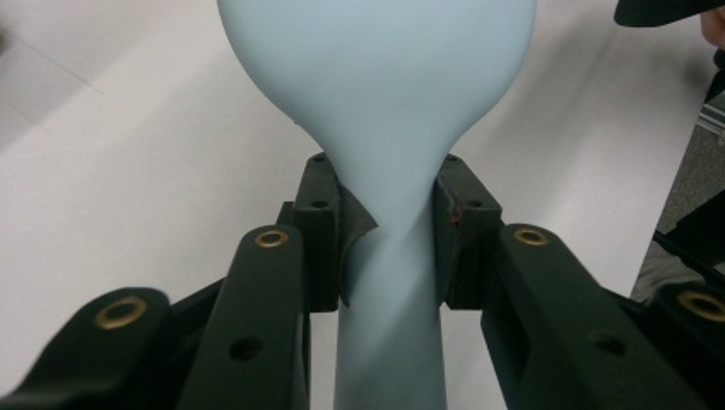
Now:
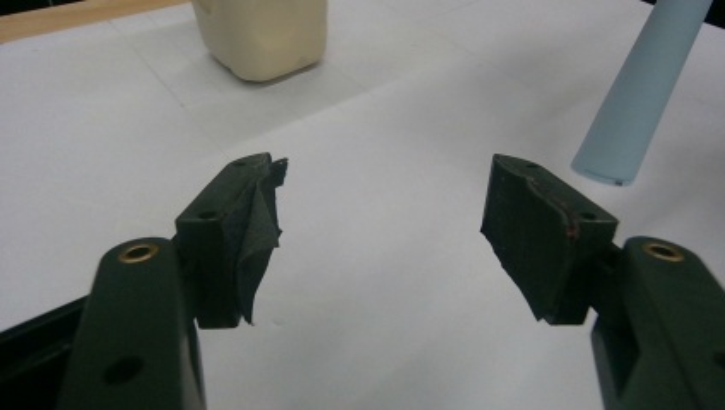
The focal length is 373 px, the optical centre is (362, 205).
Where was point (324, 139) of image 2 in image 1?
[21, 196]
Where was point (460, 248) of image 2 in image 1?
hidden
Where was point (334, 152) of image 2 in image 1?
[39, 217]
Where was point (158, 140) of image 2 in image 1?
out of view
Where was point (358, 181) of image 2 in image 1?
[78, 259]
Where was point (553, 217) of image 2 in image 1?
on the gripper
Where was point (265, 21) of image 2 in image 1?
out of view
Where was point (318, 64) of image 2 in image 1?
[5, 45]
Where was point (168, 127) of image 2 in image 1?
out of view
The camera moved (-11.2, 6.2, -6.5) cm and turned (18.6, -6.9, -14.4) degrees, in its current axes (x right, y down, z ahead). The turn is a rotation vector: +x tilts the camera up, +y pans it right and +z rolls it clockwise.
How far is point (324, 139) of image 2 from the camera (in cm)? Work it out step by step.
Same point in image 1: (21, 196)
Lens distortion: small
Corrected for the turn = (21, 196) rotated by (-18.6, 6.9, 14.4) degrees = (90, 240)
Disparity in x = 90 − 324 = -234 px
Pixels from centre = 90 − 362 = -272 px
Depth = (focal length × move right − pixels from centre × move ahead) ÷ disparity = (373 × (-11.2) − (-272) × (-6.5)) ÷ (-234) = (-4177.6 − 1768) ÷ (-234) = -5945.6 ÷ (-234) = 25.4 cm
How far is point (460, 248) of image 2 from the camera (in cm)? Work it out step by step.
Same point in image 1: hidden, so can't triangulate
Depth by eye ≈ 20.5 cm
